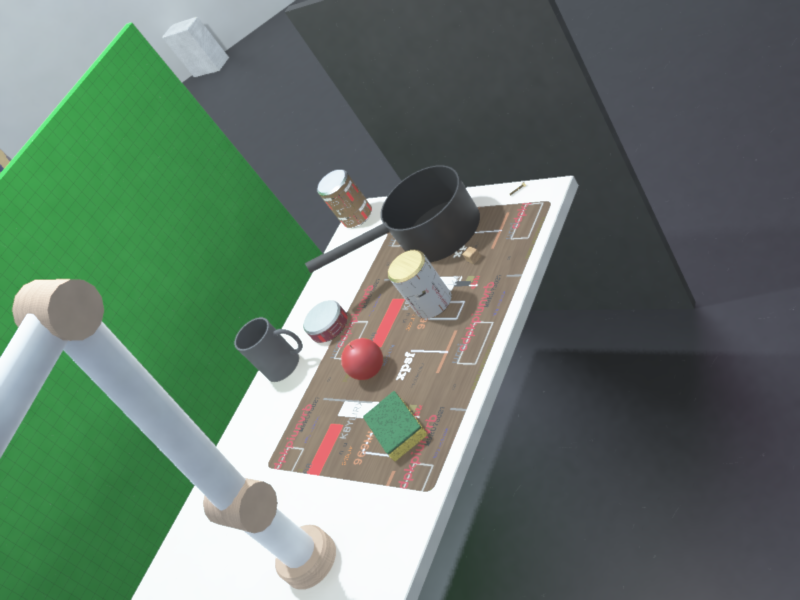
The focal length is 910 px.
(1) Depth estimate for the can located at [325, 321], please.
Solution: 5.6 ft
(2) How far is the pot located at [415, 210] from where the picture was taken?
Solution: 6.0 ft
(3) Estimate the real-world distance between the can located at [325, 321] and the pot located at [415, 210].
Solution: 1.0 ft
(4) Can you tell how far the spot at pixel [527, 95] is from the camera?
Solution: 5.9 ft
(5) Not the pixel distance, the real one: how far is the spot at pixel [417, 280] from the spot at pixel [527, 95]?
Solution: 1.6 ft
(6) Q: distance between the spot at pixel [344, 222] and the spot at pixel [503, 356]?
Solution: 2.0 ft
